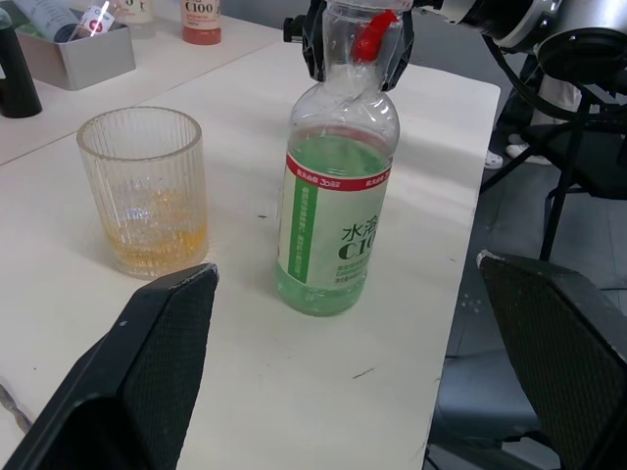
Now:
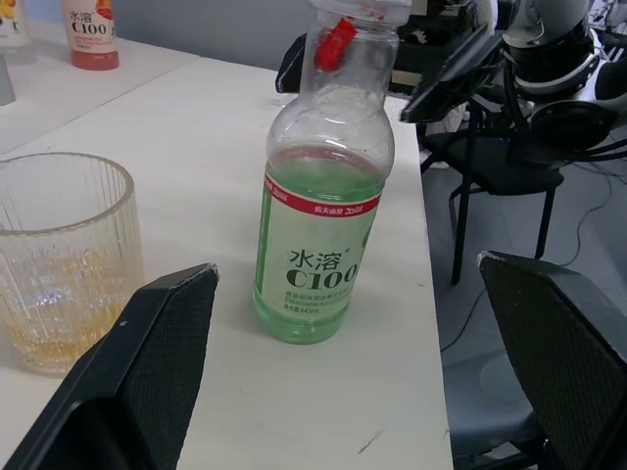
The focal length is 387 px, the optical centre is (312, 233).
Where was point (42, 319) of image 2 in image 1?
[128, 230]
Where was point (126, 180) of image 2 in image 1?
[196, 131]
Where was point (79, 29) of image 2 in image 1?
[191, 8]
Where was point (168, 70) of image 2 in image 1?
[262, 47]
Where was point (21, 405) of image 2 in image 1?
[110, 293]
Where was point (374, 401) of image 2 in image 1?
[378, 345]
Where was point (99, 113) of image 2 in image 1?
[197, 82]
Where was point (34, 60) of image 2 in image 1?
[154, 35]
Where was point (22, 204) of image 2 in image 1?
[123, 144]
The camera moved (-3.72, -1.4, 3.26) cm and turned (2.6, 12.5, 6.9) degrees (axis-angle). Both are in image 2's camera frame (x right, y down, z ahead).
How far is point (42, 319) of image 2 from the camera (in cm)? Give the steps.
Match in image 1: (128, 230)
Lens distortion: small
Without the rotation = (128, 230) rotated by (-2.6, -12.5, -6.9) degrees = (12, 279)
Shift in y = 279 - 319 = -40 px
Pixels from centre = 279 - 233 = 46 px
Depth = (focal length * move down - pixels from centre * move ahead) / shift = (387 * (-1.4) - 46 * 3.26) / (-40) = (-541.8 - 149.96) / (-40) = -691.76 / (-40) = 17.3 cm
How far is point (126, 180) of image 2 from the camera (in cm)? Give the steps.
Match in image 1: (196, 131)
Lens distortion: small
Without the rotation = (196, 131) rotated by (-2.6, -12.5, -6.9) degrees = (86, 162)
Shift in x = 86 - 126 = -40 px
Pixels from centre = 86 - 312 = -226 px
Depth = (focal length * move right - pixels from centre * move ahead) / shift = (387 * (-3.72) - (-226) * 3.26) / (-40) = (-1439.64 - (-736.76)) / (-40) = -702.88 / (-40) = 17.6 cm
